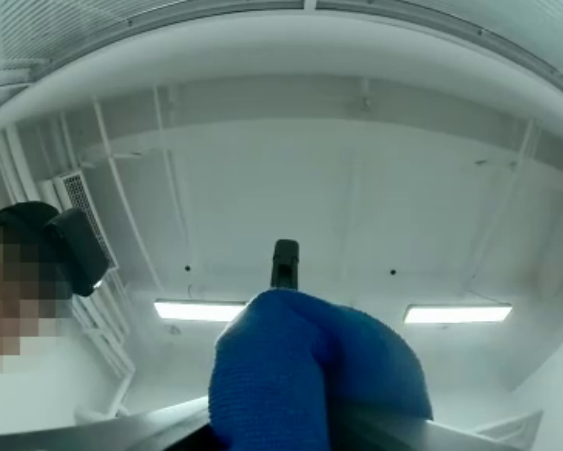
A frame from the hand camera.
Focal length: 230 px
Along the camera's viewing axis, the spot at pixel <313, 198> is one hundred seventy-five centimetres out.
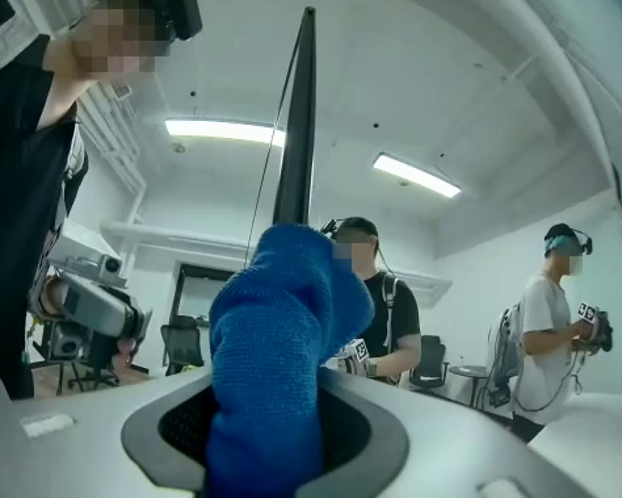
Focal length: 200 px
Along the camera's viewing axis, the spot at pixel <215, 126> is one hundred forty-four centimetres out.
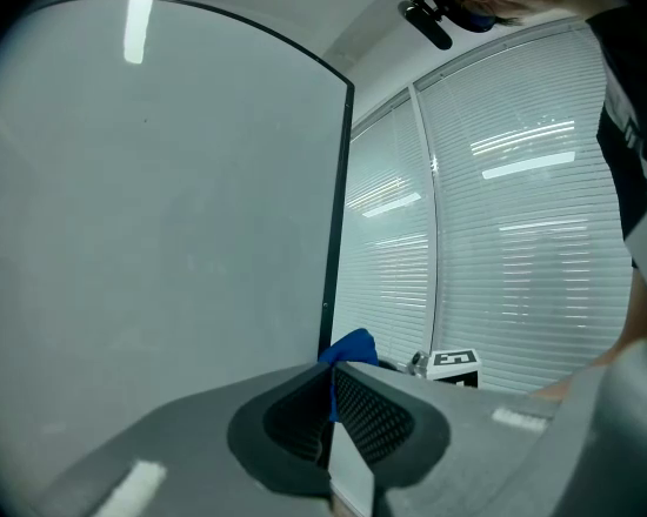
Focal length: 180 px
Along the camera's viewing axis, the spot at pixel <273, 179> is twenty centimetres out.
